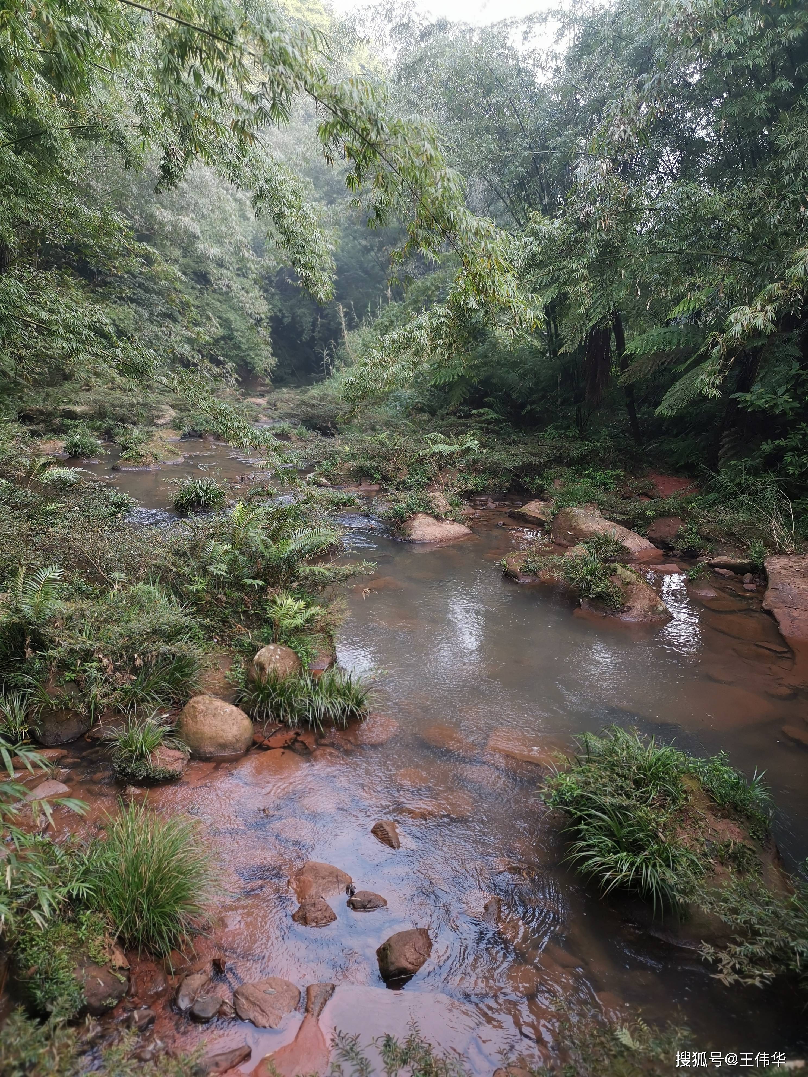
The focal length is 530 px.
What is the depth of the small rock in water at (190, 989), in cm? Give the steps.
Edges: (202, 971), (179, 1010)
Actual size ≈ 20.1 cm
Size in pixels = √((202 − 179)² + (1010 − 971)²) = 45 px
Distance from the camera = focal length × actual size / size in pixels = 530 × 20.1 / 45 = 236.7 cm
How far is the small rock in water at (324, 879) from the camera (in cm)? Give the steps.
Edges: (288, 885), (346, 873)
Actual size ≈ 34.5 cm
Size in pixels = √((346 − 288)² + (885 − 873)²) = 59 px
Distance from the camera = focal length × actual size / size in pixels = 530 × 34.5 / 59 = 309.9 cm
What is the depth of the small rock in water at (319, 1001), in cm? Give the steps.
Edges: (327, 982), (307, 1014)
Actual size ≈ 17.4 cm
Size in pixels = √((327 − 307)² + (1014 − 982)²) = 38 px
Distance from the camera = focal length × actual size / size in pixels = 530 × 17.4 / 38 = 242.7 cm
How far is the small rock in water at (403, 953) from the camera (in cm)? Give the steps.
Edges: (400, 931), (399, 984)
Actual size ≈ 26.6 cm
Size in pixels = √((400 − 399)² + (984 − 931)²) = 53 px
Distance from the camera = focal length × actual size / size in pixels = 530 × 26.6 / 53 = 266.0 cm
